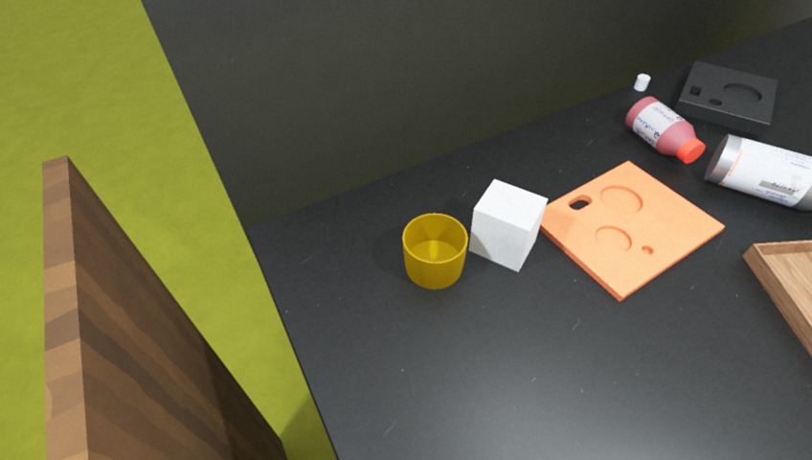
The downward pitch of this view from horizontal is 49 deg.
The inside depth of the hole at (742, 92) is 0.7 cm.
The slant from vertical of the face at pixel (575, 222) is 90 deg.
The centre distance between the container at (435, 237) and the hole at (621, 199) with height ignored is 24.8 cm.
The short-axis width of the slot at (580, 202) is 1.8 cm.
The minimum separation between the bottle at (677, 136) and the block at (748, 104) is 5.2 cm.
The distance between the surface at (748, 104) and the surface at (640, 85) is 14.6 cm.
